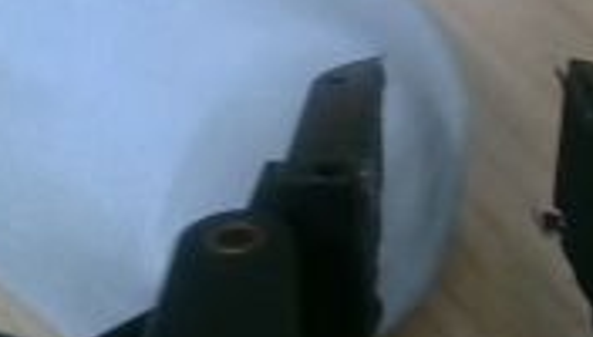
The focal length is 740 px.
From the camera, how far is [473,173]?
134mm

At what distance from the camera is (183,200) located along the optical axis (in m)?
0.121

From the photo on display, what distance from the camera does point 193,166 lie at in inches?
4.84

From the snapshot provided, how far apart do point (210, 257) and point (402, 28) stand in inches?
3.21

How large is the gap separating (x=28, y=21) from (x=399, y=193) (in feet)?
0.254

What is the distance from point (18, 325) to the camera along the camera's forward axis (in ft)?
0.446

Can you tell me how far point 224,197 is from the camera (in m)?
0.121

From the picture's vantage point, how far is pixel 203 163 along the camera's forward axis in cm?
12.3

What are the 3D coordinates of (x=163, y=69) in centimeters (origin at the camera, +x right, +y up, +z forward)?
(-2.4, 1.9, 14.1)

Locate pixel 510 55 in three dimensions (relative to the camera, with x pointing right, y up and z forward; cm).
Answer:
(4.2, 2.2, 13.7)

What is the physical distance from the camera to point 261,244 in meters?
0.072

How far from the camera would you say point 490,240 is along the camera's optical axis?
13.1 cm

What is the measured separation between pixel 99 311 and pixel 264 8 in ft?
0.186

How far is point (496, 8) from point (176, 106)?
0.209 ft

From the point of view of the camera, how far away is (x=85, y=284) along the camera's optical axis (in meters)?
0.120

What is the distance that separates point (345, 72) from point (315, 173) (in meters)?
0.025

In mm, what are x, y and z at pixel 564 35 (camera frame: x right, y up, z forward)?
(52, 26, 136)
